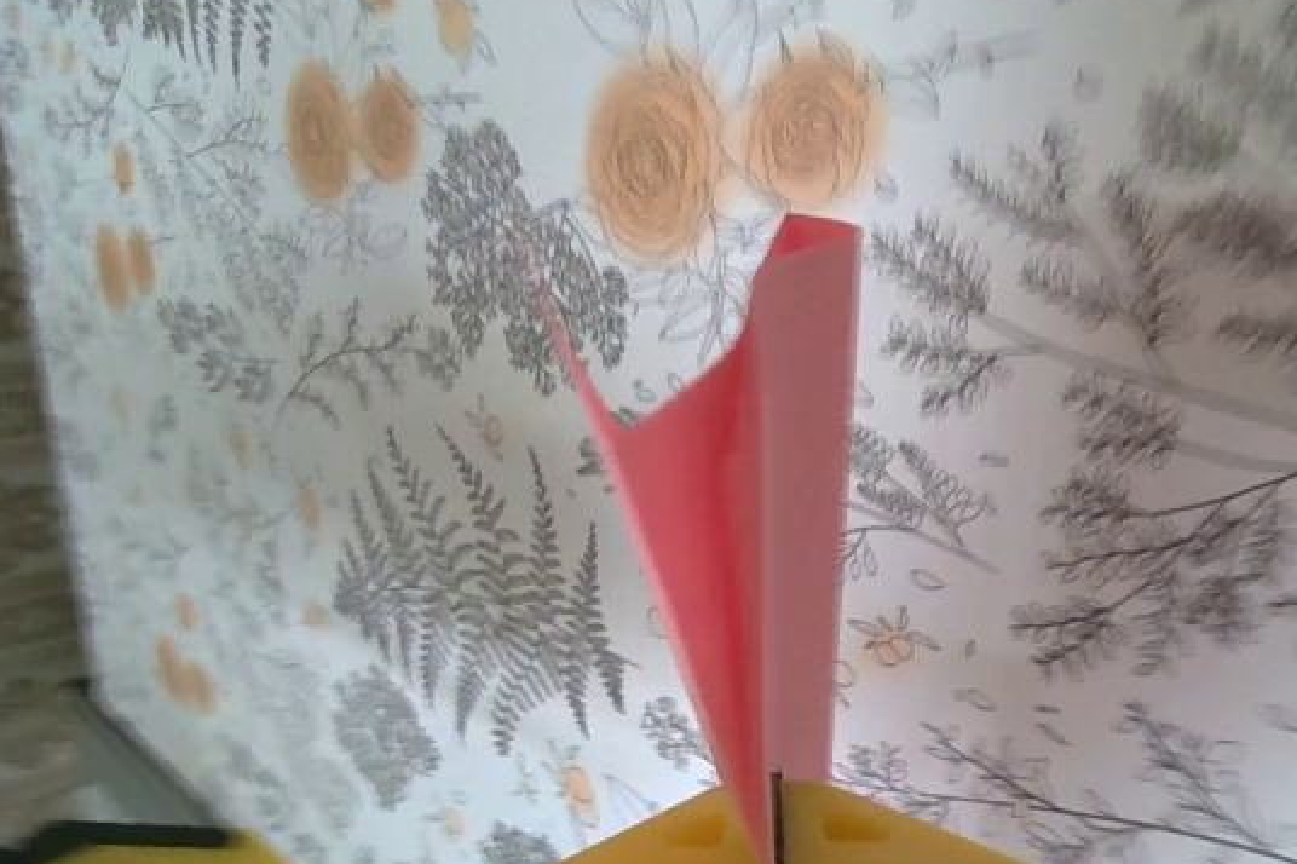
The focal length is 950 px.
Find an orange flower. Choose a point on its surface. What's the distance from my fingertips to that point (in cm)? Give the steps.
Where the fingertips would meet: pixel (774, 828), depth ≈ 9.3 cm
Orange flower: pixel (315, 105), depth ≈ 28.5 cm
Ahead = object depth − fingertip depth = 28.5 − 9.3 = 19.2 cm
Right of the fingertips ≈ -13.7 cm
Down from the fingertips ≈ -14.6 cm
Total distance = √(ahead² + right² + down²) = √(19.2² + (-13.7)² + (-14.6)²) = 27.7 cm
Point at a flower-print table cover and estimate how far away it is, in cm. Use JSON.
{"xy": [1177, 153], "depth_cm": 13.4}
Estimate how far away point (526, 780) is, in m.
0.28
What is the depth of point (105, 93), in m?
0.40
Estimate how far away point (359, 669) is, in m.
0.34
